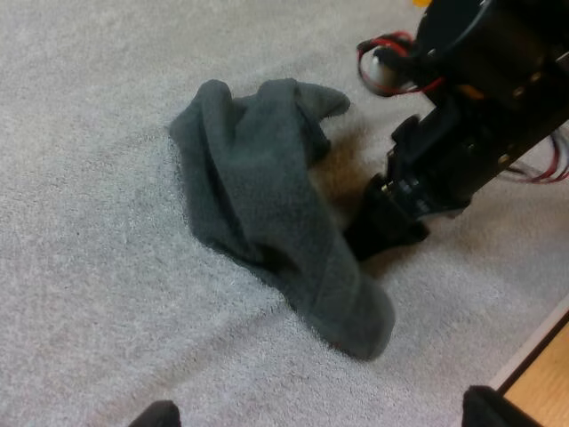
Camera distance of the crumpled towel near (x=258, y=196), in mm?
I'd estimate 332 millimeters.
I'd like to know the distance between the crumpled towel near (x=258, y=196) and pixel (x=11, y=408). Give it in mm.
The distance is about 177 millimeters.
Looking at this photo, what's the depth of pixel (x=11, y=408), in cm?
Estimated at 28.8 centimeters.
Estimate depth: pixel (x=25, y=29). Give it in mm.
Depth: 451 millimeters.
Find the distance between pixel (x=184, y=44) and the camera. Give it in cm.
Looks like 48.3 centimeters.
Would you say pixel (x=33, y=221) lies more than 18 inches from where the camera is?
No.
